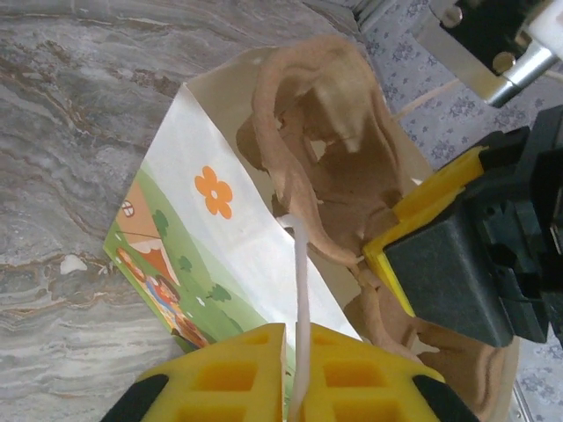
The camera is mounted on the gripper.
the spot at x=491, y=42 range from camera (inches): 3.8
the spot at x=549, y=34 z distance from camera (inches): 3.5
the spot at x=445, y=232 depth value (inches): 4.7
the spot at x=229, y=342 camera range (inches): 3.0
